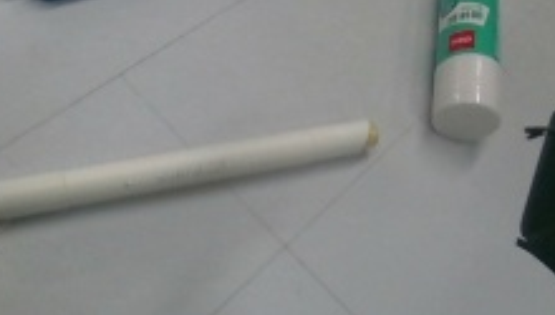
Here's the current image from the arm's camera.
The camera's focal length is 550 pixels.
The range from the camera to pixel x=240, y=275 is 0.186 m.
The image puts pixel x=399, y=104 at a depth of 0.242 m.
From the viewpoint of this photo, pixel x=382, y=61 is 0.251 m away.
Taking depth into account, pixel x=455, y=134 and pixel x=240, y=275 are 0.110 m apart.
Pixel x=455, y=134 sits 0.235 m from the camera.
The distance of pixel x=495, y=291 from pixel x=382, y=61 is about 0.106 m.
